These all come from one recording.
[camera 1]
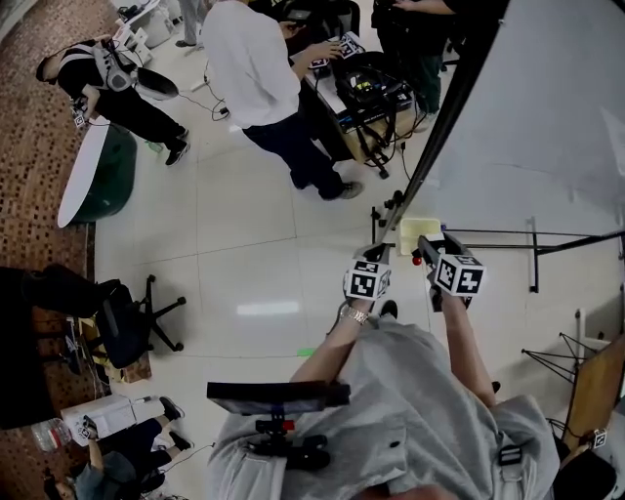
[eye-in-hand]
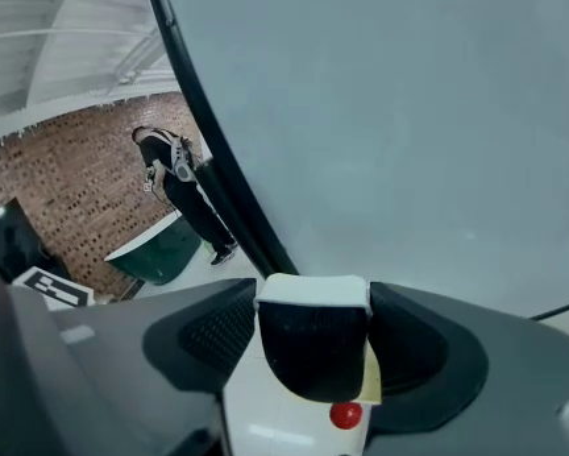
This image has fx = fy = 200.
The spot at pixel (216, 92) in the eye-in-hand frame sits 4.4 inches from the camera.
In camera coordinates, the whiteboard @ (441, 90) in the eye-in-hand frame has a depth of 2.5 inches.
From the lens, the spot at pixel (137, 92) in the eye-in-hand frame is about 98.4 inches away.
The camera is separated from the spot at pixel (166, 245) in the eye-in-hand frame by 94.3 inches.
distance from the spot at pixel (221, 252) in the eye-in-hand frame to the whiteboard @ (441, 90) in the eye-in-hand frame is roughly 94.1 inches
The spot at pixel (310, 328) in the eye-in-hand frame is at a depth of 3.3 inches.
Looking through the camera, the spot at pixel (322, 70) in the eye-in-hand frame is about 3.2 inches away.
